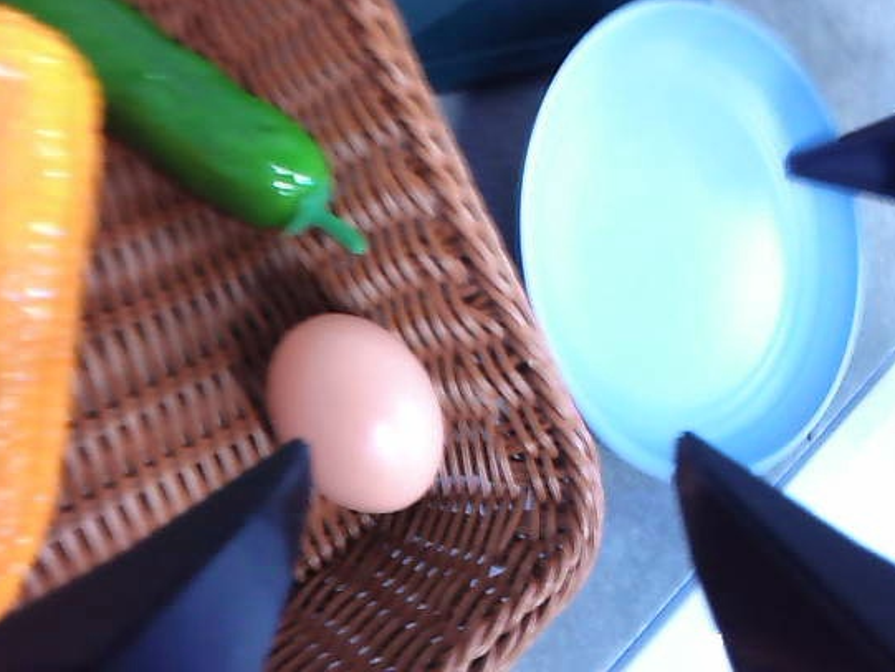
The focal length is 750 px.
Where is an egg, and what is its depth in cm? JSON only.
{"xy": [356, 411], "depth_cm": 20.3}
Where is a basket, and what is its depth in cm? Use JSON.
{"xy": [434, 275], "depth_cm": 22.7}
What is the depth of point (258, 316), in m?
0.23
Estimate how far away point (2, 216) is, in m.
0.16
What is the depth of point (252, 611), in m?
0.10
